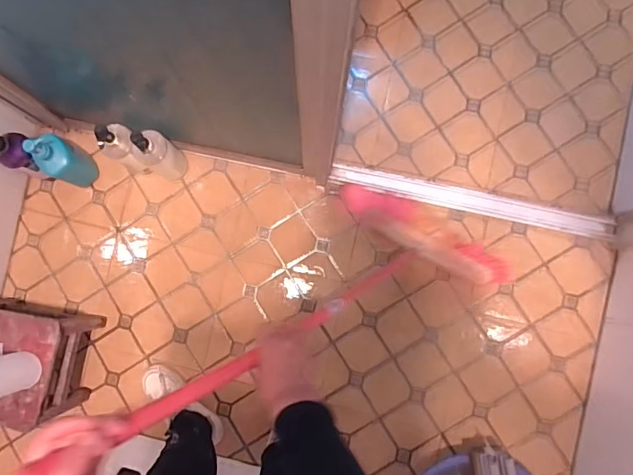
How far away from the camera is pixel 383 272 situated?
1207mm

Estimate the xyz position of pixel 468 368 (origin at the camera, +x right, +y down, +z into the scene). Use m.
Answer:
(0.366, 0.321, 1.199)

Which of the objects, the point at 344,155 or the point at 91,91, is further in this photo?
the point at 344,155

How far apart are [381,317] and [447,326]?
6.25 inches

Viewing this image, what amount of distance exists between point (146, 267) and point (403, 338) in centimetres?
68.8

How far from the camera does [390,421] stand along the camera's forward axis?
119.4 centimetres

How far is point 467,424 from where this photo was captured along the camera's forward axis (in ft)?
3.913

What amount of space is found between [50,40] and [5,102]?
0.682 ft

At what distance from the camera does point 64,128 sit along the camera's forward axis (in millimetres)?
1228

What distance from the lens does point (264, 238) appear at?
1.227 meters

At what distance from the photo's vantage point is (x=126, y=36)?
1073mm

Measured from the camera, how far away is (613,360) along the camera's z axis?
44.36 inches

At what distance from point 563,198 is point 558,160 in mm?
100

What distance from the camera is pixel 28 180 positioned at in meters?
1.227

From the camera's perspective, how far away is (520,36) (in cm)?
134.9

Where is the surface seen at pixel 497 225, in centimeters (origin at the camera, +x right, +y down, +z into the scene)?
(43.9, -2.8, 122.1)

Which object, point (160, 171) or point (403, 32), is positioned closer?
point (160, 171)

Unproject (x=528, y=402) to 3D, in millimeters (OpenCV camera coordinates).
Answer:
(509, 402, 1203)

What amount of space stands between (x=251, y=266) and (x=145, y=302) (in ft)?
0.992

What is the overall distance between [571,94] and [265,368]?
1195mm
